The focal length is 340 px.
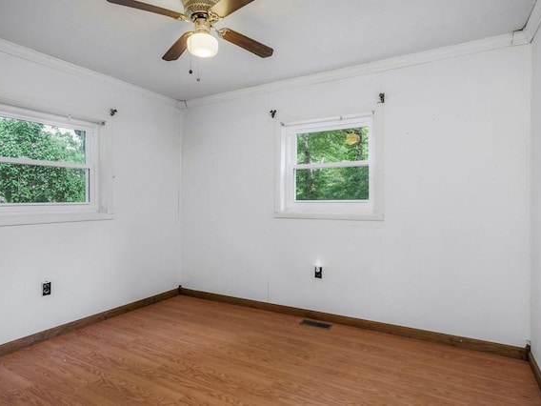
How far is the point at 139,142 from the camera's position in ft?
12.5

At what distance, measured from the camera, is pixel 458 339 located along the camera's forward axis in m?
2.82

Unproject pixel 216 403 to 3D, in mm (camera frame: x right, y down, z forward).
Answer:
(-327, 1212, 2021)

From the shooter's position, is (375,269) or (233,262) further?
(233,262)

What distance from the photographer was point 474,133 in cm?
277

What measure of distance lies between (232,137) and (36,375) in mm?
2857

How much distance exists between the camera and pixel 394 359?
2.59 metres

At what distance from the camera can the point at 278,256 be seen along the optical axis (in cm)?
370

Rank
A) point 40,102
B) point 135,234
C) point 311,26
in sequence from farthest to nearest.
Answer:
point 135,234 > point 40,102 > point 311,26

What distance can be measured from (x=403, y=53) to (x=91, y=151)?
3150 millimetres

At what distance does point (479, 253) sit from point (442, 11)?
185cm

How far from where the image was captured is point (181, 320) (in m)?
3.42

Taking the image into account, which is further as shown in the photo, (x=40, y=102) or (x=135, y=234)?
(x=135, y=234)

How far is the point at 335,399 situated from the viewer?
207cm

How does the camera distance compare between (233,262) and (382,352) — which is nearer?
(382,352)

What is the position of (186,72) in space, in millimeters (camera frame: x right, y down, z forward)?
(-843, -1297, 3329)

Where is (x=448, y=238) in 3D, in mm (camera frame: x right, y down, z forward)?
(1500, 302, 2867)

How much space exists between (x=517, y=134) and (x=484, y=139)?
217mm

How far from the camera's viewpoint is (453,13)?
2.33 metres

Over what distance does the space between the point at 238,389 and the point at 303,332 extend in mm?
1094

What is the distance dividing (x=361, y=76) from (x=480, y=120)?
1.10m

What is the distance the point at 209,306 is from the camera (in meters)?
3.89

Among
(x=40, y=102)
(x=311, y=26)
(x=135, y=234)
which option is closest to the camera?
(x=311, y=26)
